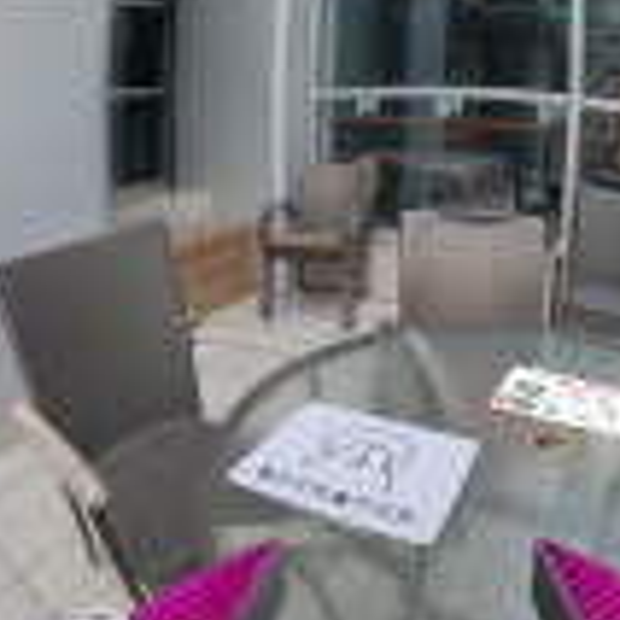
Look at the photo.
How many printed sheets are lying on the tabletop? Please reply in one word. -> Two
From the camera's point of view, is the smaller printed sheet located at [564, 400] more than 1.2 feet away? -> Yes.
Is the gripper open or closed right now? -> The gripper is open.
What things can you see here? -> Wicker chairs, glass table, printed sheets, windows, wooden slats
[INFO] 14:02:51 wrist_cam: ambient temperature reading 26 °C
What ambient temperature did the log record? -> The log recorded an ambient temperature of 26 °C.
